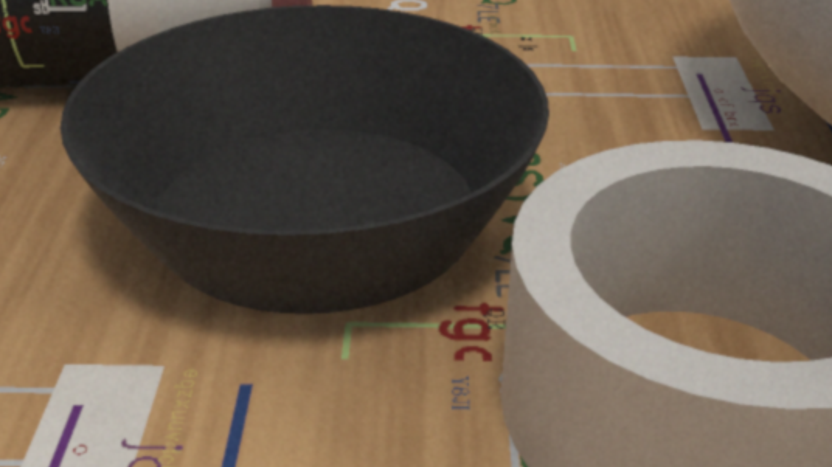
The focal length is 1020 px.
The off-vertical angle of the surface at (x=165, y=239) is 24°.
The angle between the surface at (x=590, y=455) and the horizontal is 90°.
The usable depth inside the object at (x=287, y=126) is 1.5 in.
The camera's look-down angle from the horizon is 34°.
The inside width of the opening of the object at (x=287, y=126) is 5.5 in.
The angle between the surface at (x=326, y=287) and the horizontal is 62°.
